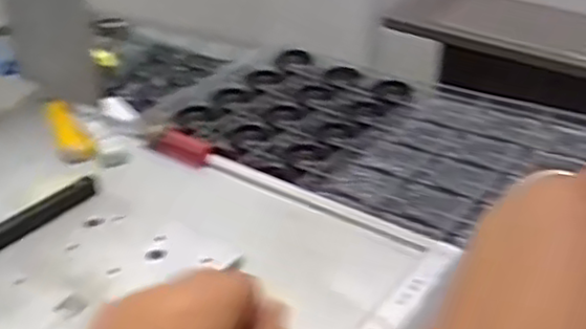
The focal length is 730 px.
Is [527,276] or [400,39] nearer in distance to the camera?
[527,276]

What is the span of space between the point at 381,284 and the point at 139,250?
0.162 metres

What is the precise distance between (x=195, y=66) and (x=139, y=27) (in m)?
0.188

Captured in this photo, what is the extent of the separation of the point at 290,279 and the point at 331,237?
0.210ft

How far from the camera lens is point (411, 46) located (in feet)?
5.699

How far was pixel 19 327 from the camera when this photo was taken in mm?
412

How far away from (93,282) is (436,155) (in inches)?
15.68

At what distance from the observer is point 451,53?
64.63 inches

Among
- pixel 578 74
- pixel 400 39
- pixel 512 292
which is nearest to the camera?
pixel 512 292

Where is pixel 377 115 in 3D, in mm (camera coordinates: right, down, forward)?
(93, -54, 801)

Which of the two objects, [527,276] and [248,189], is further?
[248,189]

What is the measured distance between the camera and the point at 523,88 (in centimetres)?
155.5

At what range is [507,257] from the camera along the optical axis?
0.955ft

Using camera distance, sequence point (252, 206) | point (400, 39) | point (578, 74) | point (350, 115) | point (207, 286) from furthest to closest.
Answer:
point (400, 39) > point (578, 74) > point (350, 115) > point (252, 206) > point (207, 286)

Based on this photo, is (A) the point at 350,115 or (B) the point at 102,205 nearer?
(B) the point at 102,205

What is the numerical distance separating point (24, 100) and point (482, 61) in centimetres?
109.2

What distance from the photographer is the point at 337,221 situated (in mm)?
557

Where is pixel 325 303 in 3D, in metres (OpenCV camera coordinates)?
(0.021, 0.090, 0.475)

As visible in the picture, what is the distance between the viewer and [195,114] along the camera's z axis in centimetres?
80.3

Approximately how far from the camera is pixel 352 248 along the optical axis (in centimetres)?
52.7

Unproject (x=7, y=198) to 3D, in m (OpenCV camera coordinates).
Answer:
(-0.220, 0.026, 0.568)

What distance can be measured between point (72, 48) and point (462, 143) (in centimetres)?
45.3

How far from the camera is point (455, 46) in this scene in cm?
163.2
